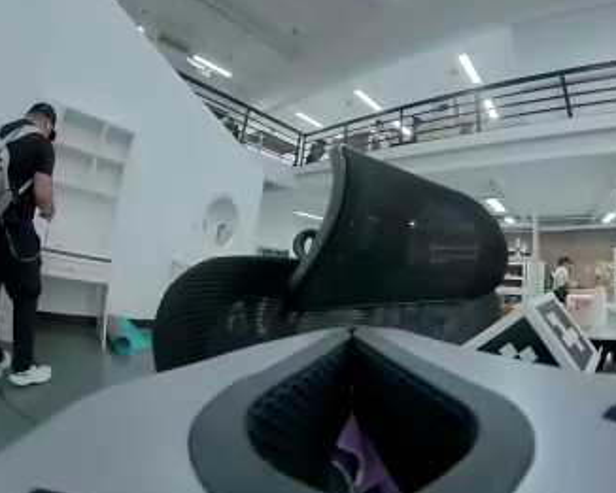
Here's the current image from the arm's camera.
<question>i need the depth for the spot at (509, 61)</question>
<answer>2.98 m</answer>
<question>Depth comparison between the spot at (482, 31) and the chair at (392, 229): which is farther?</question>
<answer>the spot at (482, 31)</answer>
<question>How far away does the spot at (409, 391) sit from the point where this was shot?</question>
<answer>0.08 m</answer>
